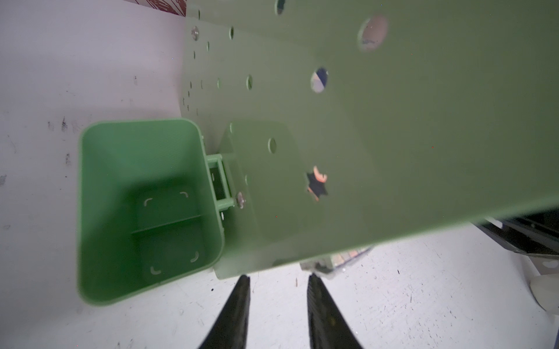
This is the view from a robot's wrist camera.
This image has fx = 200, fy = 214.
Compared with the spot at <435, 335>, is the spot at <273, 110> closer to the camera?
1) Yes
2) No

1

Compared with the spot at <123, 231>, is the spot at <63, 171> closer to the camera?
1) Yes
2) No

2

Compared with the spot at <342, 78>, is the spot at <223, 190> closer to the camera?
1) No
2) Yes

1

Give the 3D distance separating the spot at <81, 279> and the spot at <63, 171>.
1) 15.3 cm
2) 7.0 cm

1

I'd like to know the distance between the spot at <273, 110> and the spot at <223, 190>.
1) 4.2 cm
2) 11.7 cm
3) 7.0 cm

3

